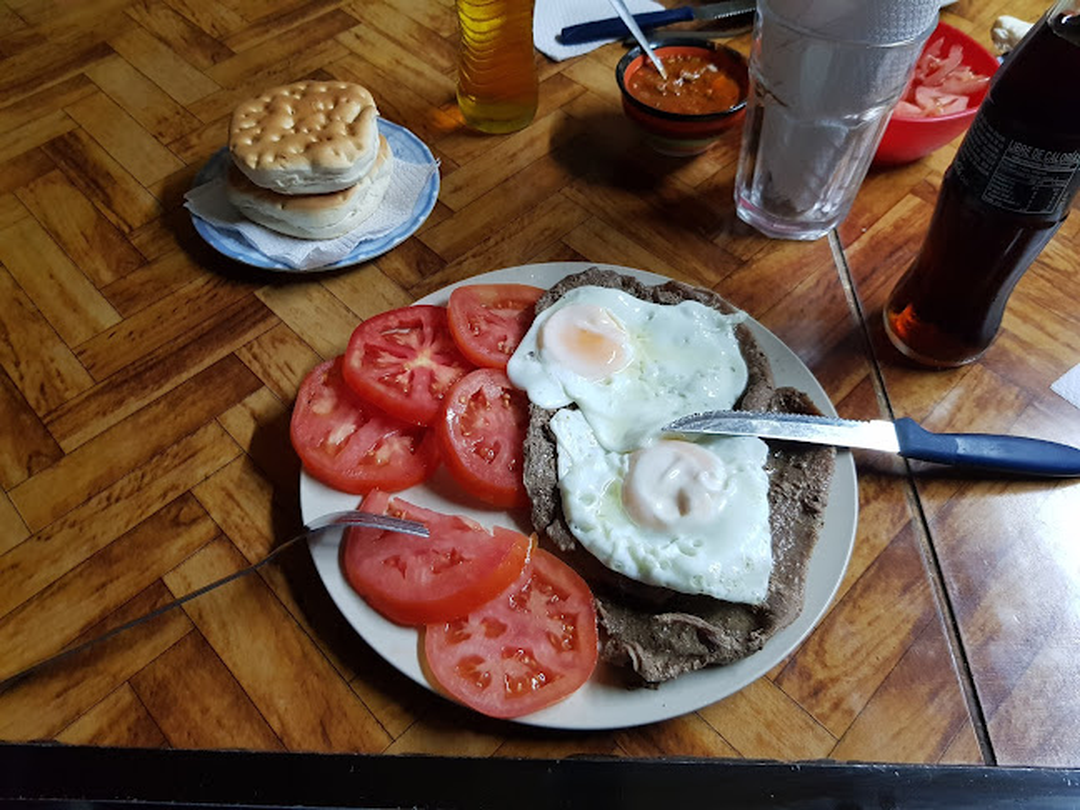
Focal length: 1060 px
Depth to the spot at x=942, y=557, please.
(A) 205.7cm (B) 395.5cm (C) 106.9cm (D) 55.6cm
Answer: D
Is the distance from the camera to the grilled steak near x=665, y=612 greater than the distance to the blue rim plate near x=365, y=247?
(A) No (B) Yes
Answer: A
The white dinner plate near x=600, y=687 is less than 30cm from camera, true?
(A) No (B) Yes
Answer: A
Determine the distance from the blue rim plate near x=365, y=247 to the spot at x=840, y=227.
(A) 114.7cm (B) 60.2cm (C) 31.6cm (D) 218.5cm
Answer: C
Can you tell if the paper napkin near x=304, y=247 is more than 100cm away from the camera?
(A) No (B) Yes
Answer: A
